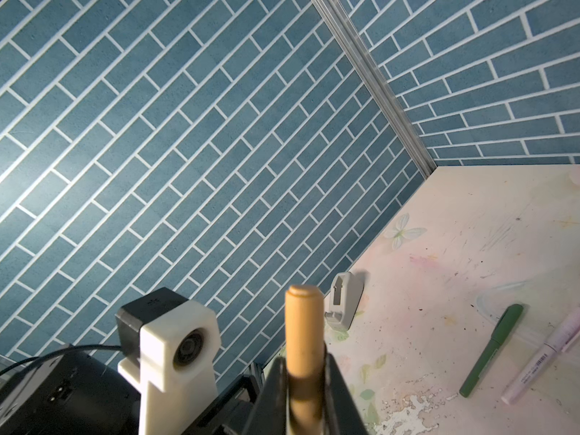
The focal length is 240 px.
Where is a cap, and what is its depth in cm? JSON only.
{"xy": [304, 320], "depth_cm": 7.3}
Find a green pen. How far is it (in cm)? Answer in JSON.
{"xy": [489, 353], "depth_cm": 32.8}
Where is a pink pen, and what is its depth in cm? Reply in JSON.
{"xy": [544, 357], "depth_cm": 28.7}
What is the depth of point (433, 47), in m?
0.468
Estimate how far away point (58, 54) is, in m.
0.451
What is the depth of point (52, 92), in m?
0.458
